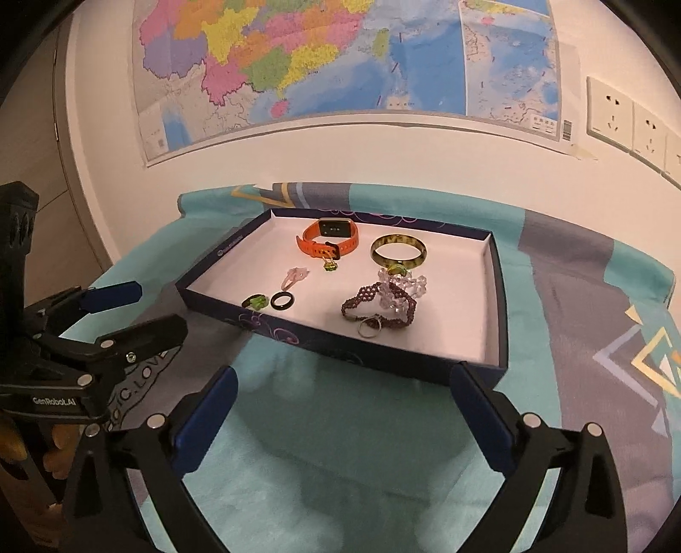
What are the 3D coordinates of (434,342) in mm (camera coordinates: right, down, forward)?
(71, 37, 191)

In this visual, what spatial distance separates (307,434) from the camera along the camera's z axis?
0.480 feet

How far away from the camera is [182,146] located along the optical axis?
44.4 cm

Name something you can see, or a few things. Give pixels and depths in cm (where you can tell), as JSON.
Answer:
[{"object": "maroon beaded bracelet", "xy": [379, 309]}, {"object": "tray", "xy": [498, 298], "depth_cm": 19.1}, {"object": "black ring", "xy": [282, 301]}, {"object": "orange watch", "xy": [330, 240]}, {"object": "amber bangle", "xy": [398, 251]}]

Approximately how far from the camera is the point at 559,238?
0.27 metres

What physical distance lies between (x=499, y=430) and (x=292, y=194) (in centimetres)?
41.8

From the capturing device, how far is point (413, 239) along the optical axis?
291 millimetres

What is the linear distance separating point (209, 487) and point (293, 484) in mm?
57

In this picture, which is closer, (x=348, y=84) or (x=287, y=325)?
(x=287, y=325)

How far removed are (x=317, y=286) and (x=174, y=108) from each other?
555 millimetres

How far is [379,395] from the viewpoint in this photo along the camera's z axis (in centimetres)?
16.4

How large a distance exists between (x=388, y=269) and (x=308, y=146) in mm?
261

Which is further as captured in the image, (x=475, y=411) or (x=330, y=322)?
(x=330, y=322)

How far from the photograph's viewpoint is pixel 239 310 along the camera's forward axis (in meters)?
0.20

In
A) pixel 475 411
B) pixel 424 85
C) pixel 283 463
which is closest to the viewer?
pixel 475 411

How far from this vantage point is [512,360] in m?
0.17

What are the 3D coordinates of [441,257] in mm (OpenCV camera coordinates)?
(111, -41, 275)

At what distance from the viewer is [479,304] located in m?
0.22
